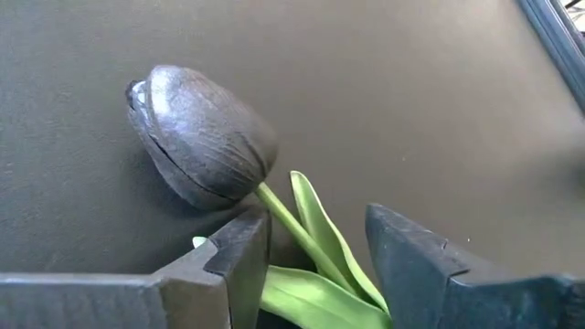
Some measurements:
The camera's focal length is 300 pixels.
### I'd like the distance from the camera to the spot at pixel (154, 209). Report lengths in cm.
8.6 centimetres

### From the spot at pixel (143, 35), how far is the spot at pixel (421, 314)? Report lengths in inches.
4.6 inches

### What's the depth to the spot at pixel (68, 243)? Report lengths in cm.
7.4 centimetres

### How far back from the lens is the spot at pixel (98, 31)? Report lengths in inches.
3.7 inches

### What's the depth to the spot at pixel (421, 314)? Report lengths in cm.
6.9 centimetres

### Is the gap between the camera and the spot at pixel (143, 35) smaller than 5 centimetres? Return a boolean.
False

